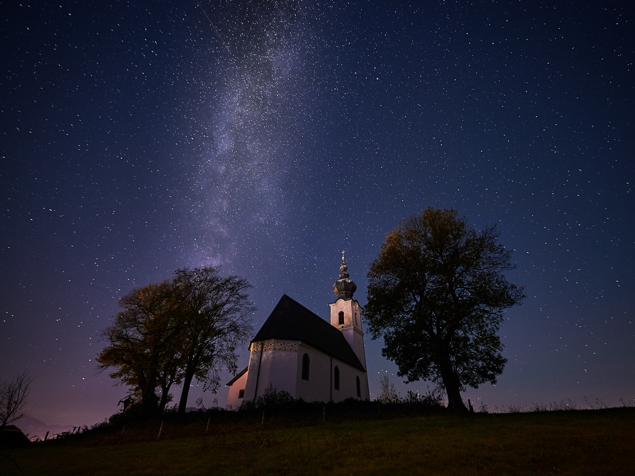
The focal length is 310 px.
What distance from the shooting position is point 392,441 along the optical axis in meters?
12.4

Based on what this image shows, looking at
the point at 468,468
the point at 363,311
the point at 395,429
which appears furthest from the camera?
the point at 363,311

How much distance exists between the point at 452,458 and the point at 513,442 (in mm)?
2676

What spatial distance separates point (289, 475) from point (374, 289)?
14.4 meters

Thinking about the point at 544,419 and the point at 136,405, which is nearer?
the point at 544,419

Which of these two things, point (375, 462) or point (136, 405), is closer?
point (375, 462)

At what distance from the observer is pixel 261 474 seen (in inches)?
400

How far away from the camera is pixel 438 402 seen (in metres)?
21.1

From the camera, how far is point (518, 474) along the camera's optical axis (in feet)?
26.8

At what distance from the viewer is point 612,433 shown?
33.6 ft

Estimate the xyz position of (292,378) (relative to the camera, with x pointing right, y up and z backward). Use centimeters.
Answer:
(-196, -1174, -2566)

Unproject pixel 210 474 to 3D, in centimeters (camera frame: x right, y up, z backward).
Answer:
(-358, -805, -1064)

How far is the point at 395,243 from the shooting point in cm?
2264

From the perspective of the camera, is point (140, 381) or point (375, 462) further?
point (140, 381)

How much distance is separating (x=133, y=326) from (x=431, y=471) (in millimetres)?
27049

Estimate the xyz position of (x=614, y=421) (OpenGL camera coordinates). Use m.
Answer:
(11.82, -7.38, -11.69)

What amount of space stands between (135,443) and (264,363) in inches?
390

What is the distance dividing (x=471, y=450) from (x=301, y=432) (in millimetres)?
9158

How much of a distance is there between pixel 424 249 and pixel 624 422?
41.8ft

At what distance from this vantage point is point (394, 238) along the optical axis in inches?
903

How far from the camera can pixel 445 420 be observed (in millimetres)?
15405

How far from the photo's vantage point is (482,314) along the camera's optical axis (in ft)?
61.9

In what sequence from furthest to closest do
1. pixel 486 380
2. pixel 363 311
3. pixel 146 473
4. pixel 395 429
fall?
pixel 363 311
pixel 486 380
pixel 395 429
pixel 146 473
